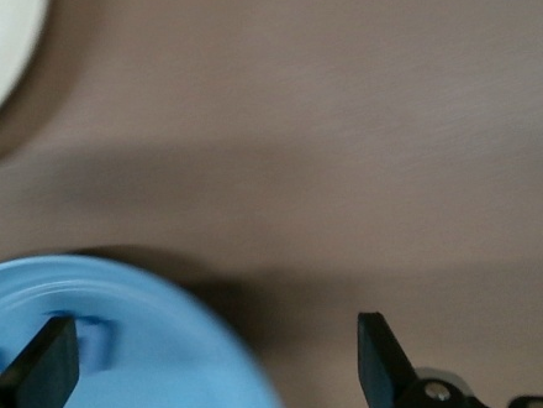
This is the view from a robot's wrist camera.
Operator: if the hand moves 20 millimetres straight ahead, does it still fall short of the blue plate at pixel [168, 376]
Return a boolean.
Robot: true
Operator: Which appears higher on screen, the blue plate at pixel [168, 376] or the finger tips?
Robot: the finger tips
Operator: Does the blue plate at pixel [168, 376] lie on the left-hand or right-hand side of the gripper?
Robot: left
